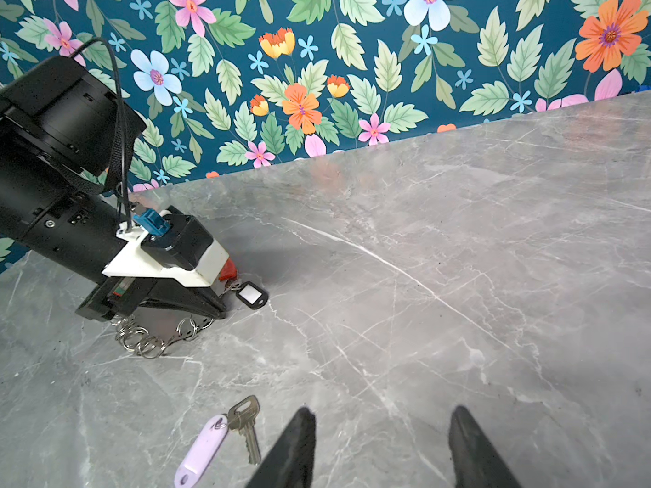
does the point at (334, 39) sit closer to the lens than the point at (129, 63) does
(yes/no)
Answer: Yes.
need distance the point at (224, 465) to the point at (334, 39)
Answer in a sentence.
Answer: The distance separating the point at (224, 465) and the point at (334, 39) is roughly 21.8 inches.
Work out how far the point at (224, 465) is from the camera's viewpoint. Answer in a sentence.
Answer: The point at (224, 465) is at a depth of 2.9 inches.
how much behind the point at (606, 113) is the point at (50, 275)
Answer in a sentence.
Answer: From the viewpoint, the point at (50, 275) is farther than the point at (606, 113) by approximately 8.8 inches.
